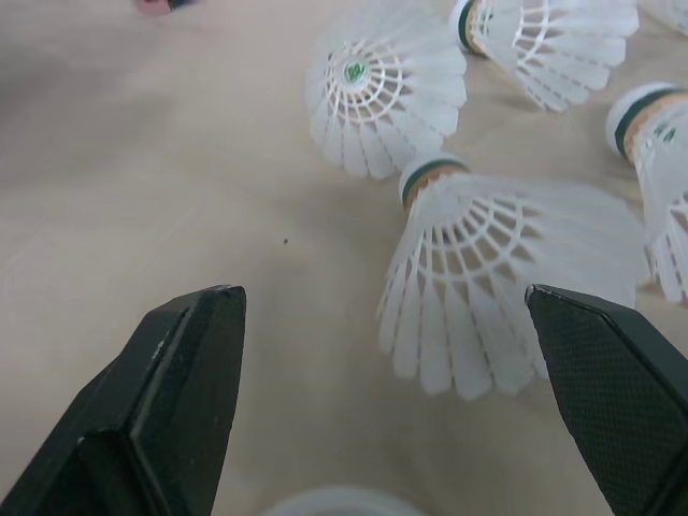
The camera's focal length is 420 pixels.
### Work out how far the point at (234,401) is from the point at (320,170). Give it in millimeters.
That's roughly 109 mm.

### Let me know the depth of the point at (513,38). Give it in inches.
Depth: 7.6 in.

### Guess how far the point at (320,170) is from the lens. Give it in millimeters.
Depth: 176 mm.

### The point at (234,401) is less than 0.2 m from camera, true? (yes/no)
yes

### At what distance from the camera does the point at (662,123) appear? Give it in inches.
I'd estimate 5.4 in.

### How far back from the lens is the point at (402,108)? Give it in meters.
Roughly 0.182 m from the viewpoint.

